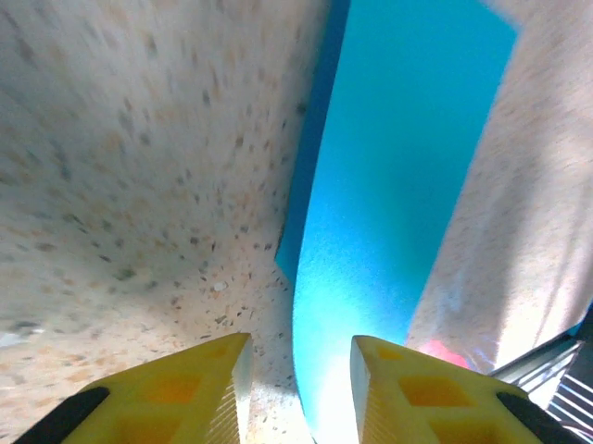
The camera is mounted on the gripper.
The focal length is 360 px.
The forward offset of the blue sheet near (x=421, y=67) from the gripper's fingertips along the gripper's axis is 2.8in.
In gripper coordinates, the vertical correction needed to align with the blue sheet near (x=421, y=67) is 2.5in up.
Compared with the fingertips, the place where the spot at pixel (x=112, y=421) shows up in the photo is lower.
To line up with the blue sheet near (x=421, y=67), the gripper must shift right.
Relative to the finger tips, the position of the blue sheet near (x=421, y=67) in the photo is higher.
